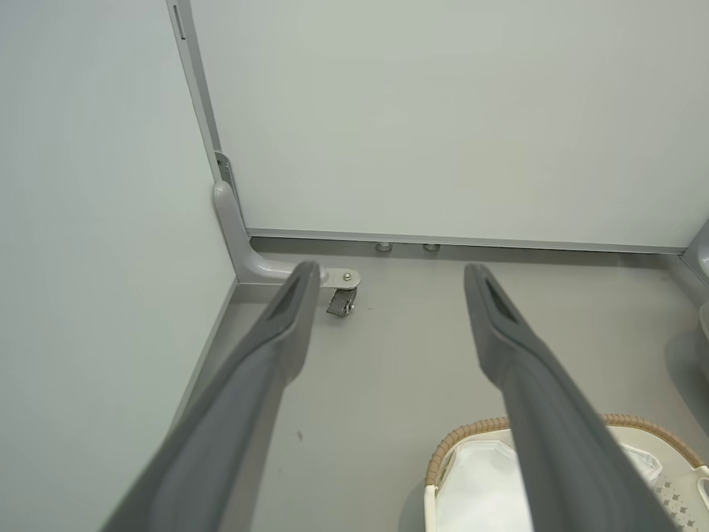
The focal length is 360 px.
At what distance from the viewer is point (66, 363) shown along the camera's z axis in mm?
285

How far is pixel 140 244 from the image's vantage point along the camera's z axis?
366 mm

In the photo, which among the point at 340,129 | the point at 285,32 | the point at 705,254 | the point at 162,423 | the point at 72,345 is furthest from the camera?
the point at 705,254

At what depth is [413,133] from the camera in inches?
22.58

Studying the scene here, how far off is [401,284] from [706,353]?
50.9 cm

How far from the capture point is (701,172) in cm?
58.9

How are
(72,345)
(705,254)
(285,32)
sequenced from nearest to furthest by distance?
1. (72,345)
2. (285,32)
3. (705,254)

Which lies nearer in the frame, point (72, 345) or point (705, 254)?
point (72, 345)

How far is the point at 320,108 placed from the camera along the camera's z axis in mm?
556

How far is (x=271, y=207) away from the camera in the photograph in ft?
2.25

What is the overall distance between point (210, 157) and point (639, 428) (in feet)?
2.04

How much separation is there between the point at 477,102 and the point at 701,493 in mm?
553

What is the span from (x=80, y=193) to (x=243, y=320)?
405mm

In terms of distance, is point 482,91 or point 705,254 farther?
point 705,254

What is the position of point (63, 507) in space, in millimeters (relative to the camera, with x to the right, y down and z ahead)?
(-223, 185, 284)

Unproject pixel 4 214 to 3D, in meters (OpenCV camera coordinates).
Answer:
(-0.215, -0.031, 0.227)

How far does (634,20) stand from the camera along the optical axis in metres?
0.44

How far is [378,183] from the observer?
63.9 centimetres

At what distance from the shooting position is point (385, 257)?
0.79m

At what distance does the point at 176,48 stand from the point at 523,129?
0.50 m

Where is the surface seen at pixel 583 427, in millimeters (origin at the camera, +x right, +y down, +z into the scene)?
(39, 27, 58)

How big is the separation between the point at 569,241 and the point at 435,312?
0.32 meters

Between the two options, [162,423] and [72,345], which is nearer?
[72,345]
